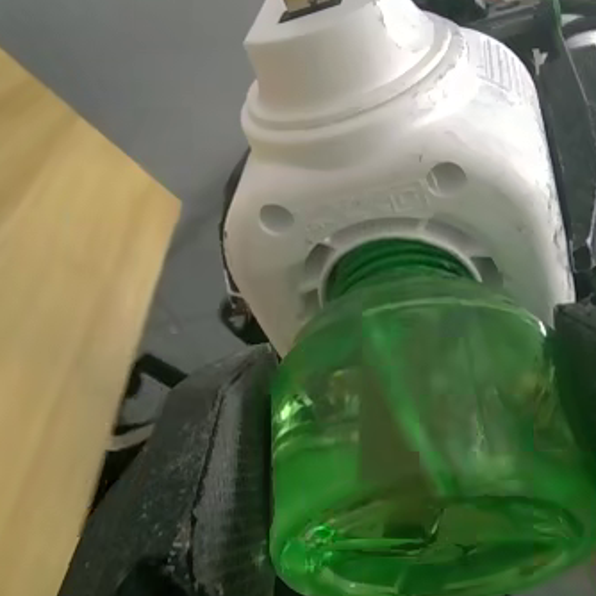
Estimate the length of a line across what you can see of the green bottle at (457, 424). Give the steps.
Physical size ≈ 3.7 cm
Edges: (273, 424), (566, 424)
Apparent size = 566 − 273 = 293 px
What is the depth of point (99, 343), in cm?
39.0
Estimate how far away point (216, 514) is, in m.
0.069
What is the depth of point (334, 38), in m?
0.097
